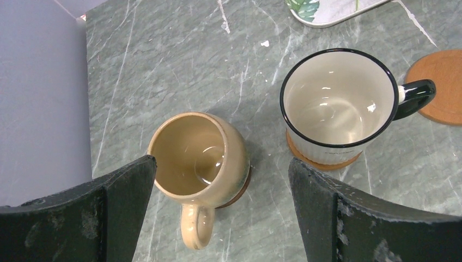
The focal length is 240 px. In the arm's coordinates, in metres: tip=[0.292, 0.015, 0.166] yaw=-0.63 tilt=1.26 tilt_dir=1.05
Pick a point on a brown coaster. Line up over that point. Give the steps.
Brown coaster: at (438, 66)
Where the gripper would land: (262, 189)
Error right in the picture ≈ 0.209 m
Error up in the picture ≈ 0.130 m
Picture right, in the arm's axes = (cos(yaw), sin(yaw)) = (cos(-0.63), sin(-0.63)) = (0.808, -0.589)
Picture up, in the arm's axes = (-sin(yaw), cos(yaw)) = (0.589, 0.808)
Move = error right × picture right + error up × picture up = 0.209 × (0.808, -0.589) + 0.130 × (0.589, 0.808) = (0.245, -0.018) m
Target = tip + move = (0.292, 0.015) + (0.245, -0.018) = (0.537, -0.003) m
Length of the move = √(0.245² + (-0.018)²) = 0.246 m
Already lined up (within 0.02 m)? 0.246 ≥ 0.02, so no
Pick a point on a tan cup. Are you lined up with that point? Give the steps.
Tan cup: at (196, 147)
Where the gripper would land: (262, 189)
Error right in the picture ≈ -0.073 m
Error up in the picture ≈ 0.047 m
Picture right, in the arm's axes = (cos(yaw), sin(yaw)) = (cos(-0.63), sin(-0.63)) = (0.808, -0.589)
Picture up, in the arm's axes = (-sin(yaw), cos(yaw)) = (0.589, 0.808)
Move = error right × picture right + error up × picture up = -0.073 × (0.808, -0.589) + 0.047 × (0.589, 0.808) = (-0.031, 0.081) m
Target = tip + move = (0.292, 0.015) + (-0.031, 0.081) = (0.261, 0.096) m
Length of the move = √((-0.031)² + 0.081²) = 0.087 m
Lined up (within 0.02 m)? 0.087 ≥ 0.02, so no
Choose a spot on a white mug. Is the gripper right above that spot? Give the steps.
White mug: at (344, 99)
Where the gripper would land: (262, 189)
Error right in the picture ≈ 0.099 m
Error up in the picture ≈ 0.090 m
Picture right, in the arm's axes = (cos(yaw), sin(yaw)) = (cos(-0.63), sin(-0.63)) = (0.808, -0.589)
Picture up, in the arm's axes = (-sin(yaw), cos(yaw)) = (0.589, 0.808)
Move = error right × picture right + error up × picture up = 0.099 × (0.808, -0.589) + 0.090 × (0.589, 0.808) = (0.133, 0.014) m
Target = tip + move = (0.292, 0.015) + (0.133, 0.014) = (0.425, 0.029) m
Length of the move = √(0.133² + 0.014²) = 0.134 m
Lined up (within 0.02 m)? 0.134 ≥ 0.02, so no
